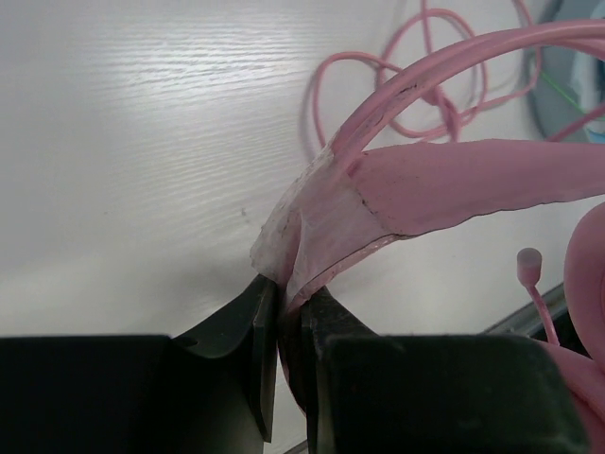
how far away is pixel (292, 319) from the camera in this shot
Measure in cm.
10.8 centimetres
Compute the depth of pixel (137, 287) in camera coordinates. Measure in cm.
22.1 centimetres
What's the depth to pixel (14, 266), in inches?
7.5 inches
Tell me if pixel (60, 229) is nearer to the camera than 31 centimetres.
Yes
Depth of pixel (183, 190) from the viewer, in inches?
9.0 inches
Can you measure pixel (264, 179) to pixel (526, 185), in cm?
17.8 centimetres
